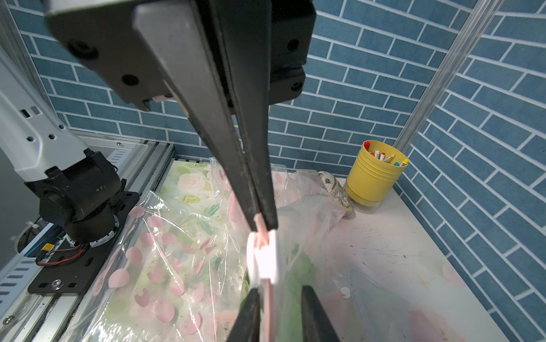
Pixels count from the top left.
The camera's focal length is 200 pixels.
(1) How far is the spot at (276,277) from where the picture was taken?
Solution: Estimated at 8.6 cm.
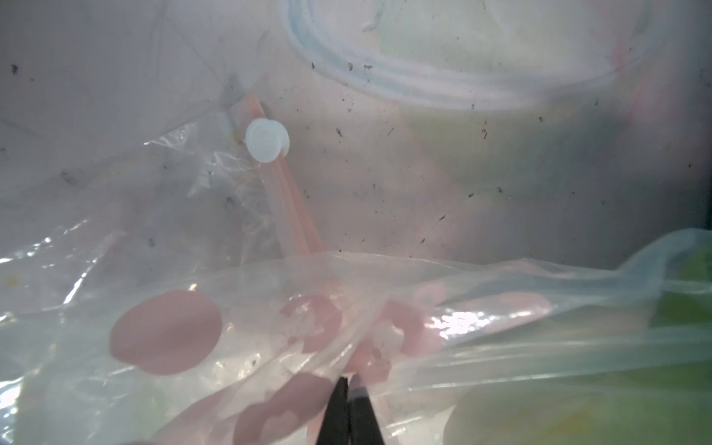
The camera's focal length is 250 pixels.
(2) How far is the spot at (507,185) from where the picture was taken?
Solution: Estimated at 15.0 cm.
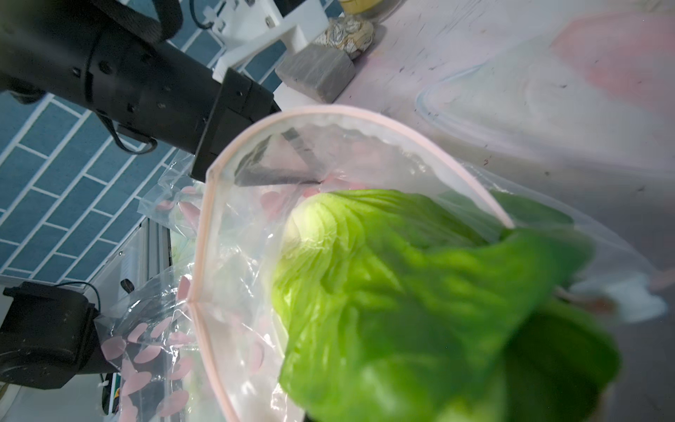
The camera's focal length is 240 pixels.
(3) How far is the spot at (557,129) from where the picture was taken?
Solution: Estimated at 18.8 cm.
